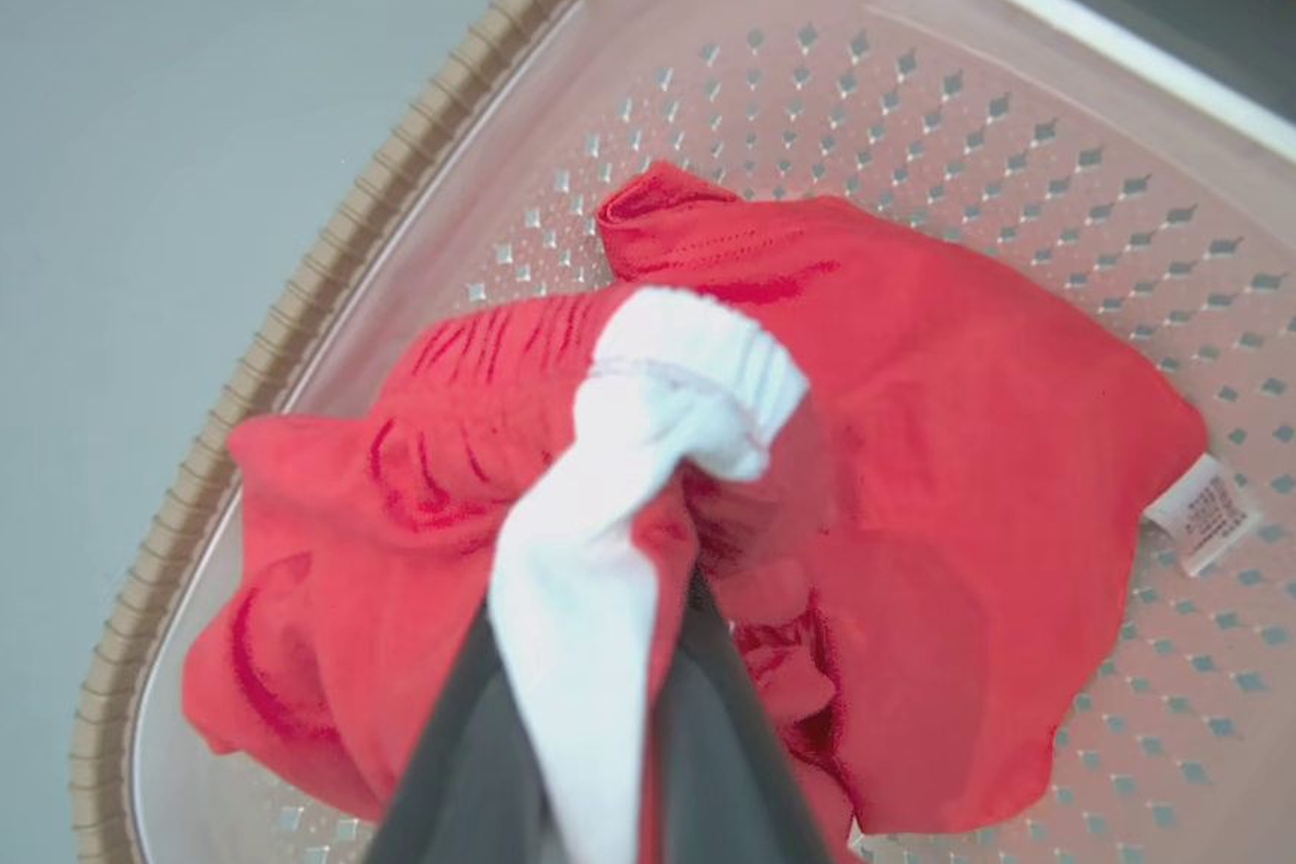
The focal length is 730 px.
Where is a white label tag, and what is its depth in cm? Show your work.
Pixel: (1202, 511)
Endpoints: (1170, 541), (1235, 486)
Apparent span = √((1235 - 1170)² + (541 - 486)²) = 85 px
Physical span ≈ 2.5 cm
Depth = focal length × physical span / apparent span = 730 × 2.5 / 85 = 21.5 cm
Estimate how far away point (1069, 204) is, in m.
0.205
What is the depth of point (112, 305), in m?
0.362
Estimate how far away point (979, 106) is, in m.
0.193
